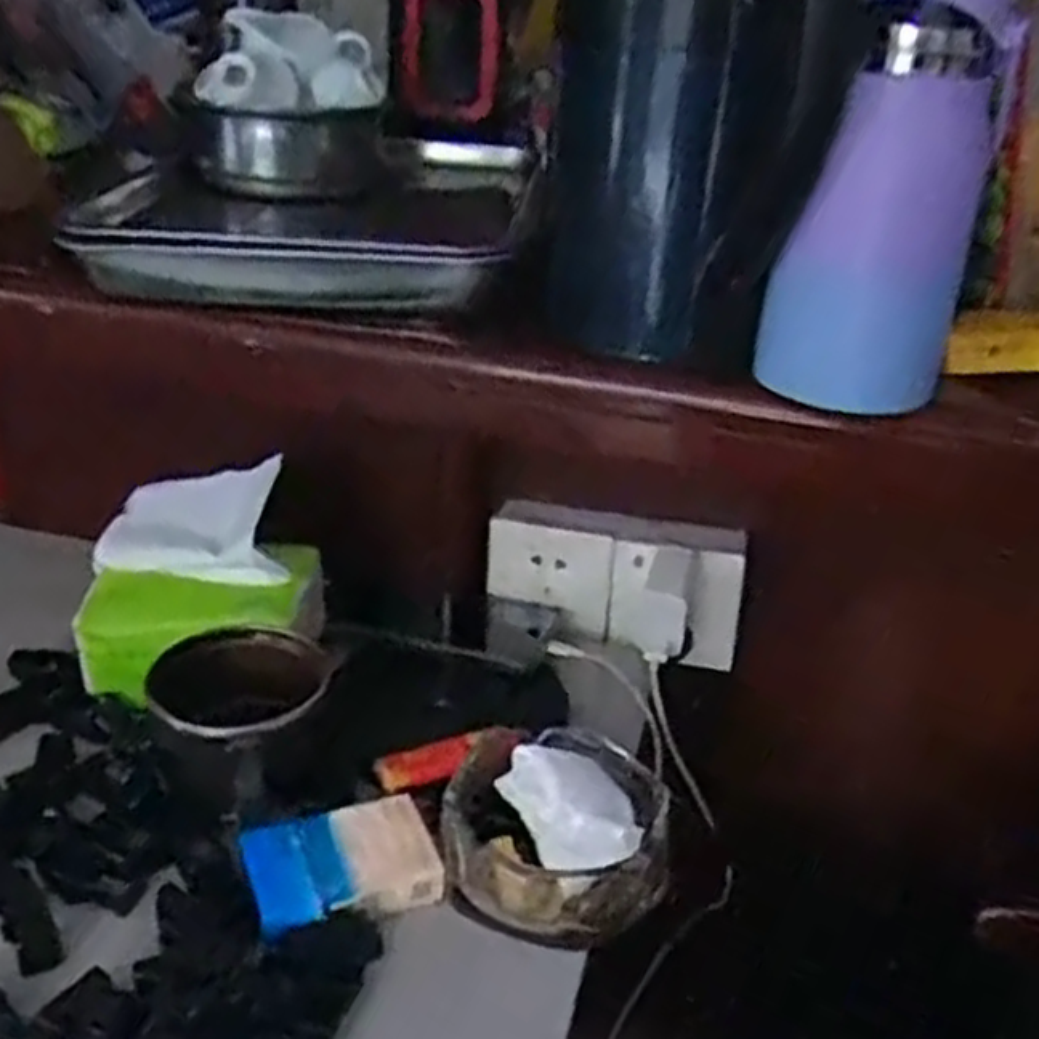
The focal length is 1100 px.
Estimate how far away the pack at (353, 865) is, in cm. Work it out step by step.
Edges: (251, 887), (435, 845)
Actual size ≈ 9.3 cm
Size in the image = sqrt((435 - 251)^2 + (887 - 845)^2) = 189 px
Distance = focal length * actual size / size in the image = 1100 * 9.3 / 189 = 54.1 cm
